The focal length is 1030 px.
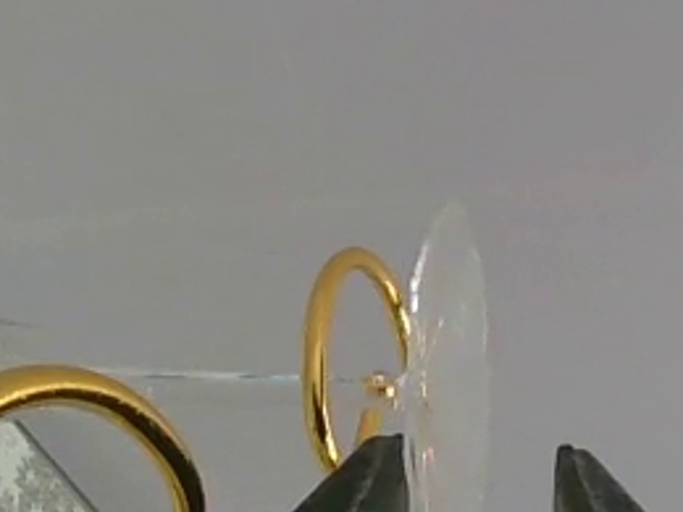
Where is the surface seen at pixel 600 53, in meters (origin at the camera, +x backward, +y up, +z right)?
(-0.390, 0.077, 0.099)

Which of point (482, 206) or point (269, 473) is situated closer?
point (482, 206)

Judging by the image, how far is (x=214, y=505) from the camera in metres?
0.69

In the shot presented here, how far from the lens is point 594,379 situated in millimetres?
527

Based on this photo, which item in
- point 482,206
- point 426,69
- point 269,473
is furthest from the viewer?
point 269,473

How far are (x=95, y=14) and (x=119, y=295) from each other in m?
0.17

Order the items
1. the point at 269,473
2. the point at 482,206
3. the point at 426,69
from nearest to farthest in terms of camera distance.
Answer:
the point at 426,69 < the point at 482,206 < the point at 269,473

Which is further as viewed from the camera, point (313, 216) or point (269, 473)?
point (269, 473)

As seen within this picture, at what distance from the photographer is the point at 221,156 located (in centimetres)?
46.7

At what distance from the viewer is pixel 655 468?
0.57 metres

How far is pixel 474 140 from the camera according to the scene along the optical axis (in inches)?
17.04

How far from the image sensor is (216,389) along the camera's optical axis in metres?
0.60

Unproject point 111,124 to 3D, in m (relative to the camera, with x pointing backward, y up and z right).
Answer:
(-0.468, 0.055, -0.097)

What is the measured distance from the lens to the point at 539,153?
0.43m

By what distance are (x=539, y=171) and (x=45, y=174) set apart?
22.6 centimetres

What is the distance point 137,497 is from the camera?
693 mm

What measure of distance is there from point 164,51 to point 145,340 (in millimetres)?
194

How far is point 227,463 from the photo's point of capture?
649 millimetres

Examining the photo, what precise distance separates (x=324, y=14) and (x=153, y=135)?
0.345ft

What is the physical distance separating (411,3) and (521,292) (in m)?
0.16

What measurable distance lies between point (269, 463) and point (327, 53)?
0.31m

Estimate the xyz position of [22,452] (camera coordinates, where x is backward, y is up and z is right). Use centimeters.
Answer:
(-62.7, -11.7, -18.5)
